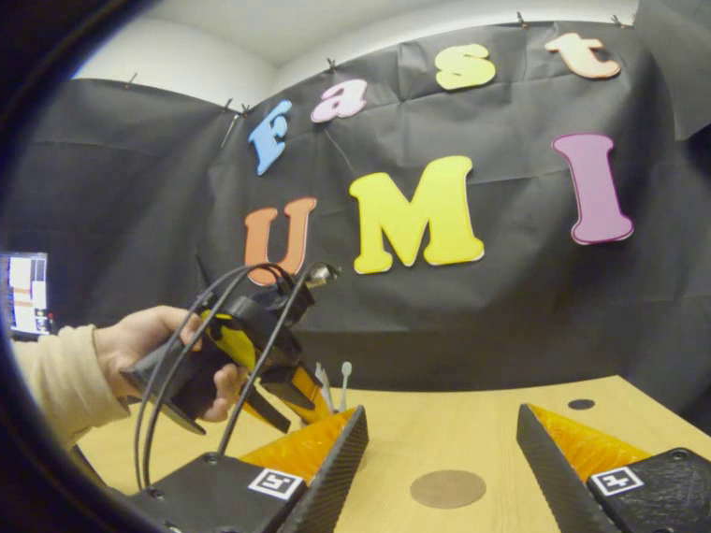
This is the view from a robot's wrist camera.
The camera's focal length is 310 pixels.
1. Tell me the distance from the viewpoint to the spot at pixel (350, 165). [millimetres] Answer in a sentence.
The spot at pixel (350, 165) sits 937 mm from the camera.
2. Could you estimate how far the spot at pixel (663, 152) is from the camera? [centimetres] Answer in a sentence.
The spot at pixel (663, 152) appears at a camera distance of 37 cm.
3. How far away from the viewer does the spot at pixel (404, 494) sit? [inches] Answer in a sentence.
From the lens, the spot at pixel (404, 494) is about 11 in away.
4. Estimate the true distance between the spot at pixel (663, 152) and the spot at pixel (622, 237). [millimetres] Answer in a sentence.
The distance of the spot at pixel (663, 152) from the spot at pixel (622, 237) is about 300 mm.
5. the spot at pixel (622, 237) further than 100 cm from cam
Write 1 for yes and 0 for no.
0
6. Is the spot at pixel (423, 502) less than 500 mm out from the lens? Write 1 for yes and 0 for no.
1
